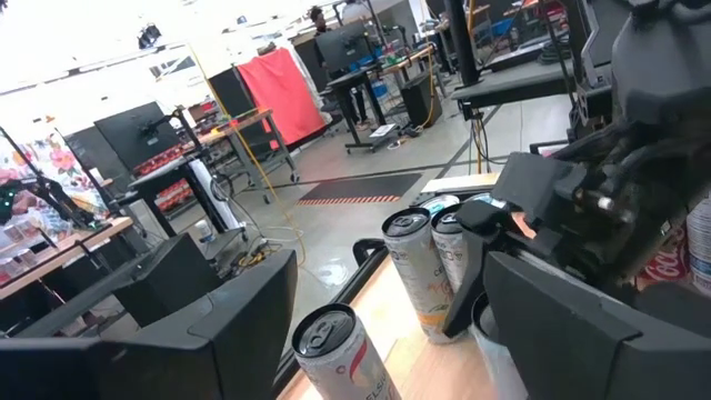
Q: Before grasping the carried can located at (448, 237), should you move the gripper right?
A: Yes
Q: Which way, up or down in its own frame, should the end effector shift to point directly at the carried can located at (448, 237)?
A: Down
